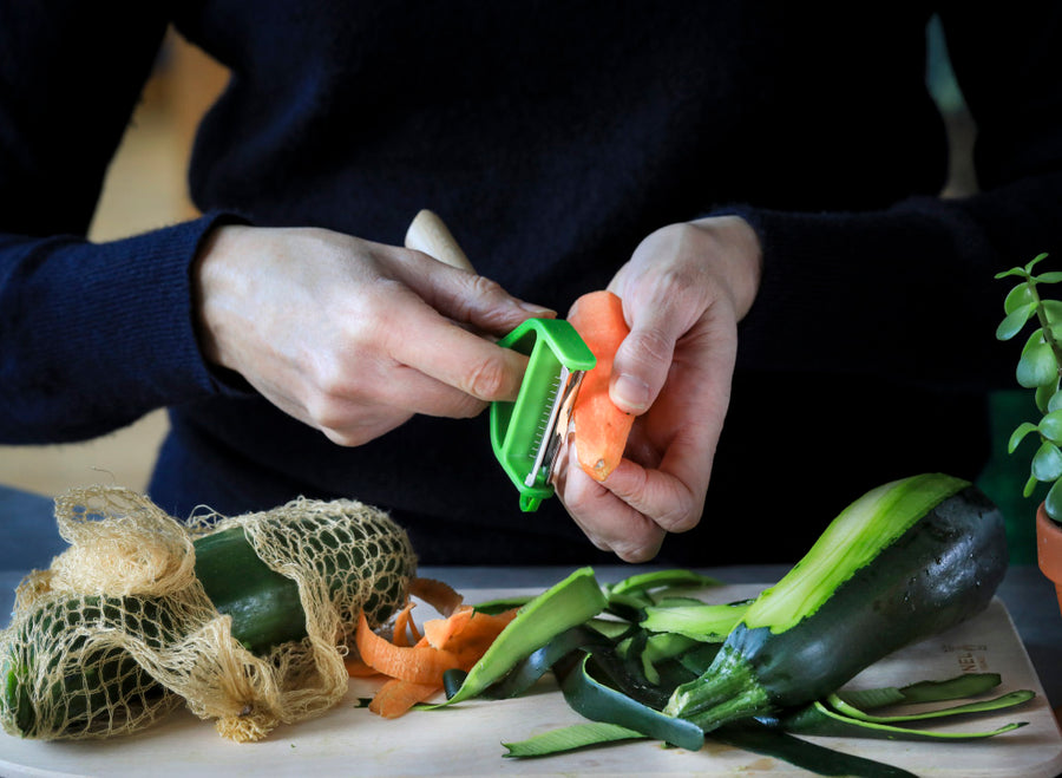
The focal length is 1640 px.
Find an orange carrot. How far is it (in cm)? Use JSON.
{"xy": [594, 389], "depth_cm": 72.1}
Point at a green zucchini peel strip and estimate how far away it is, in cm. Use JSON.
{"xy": [535, 629], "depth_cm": 71.9}
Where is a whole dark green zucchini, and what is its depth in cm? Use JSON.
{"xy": [857, 599], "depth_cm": 68.4}
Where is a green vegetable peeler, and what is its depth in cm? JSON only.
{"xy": [539, 386], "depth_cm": 71.1}
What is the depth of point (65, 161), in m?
0.991
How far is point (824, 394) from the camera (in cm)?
99.0
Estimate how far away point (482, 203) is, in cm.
95.1
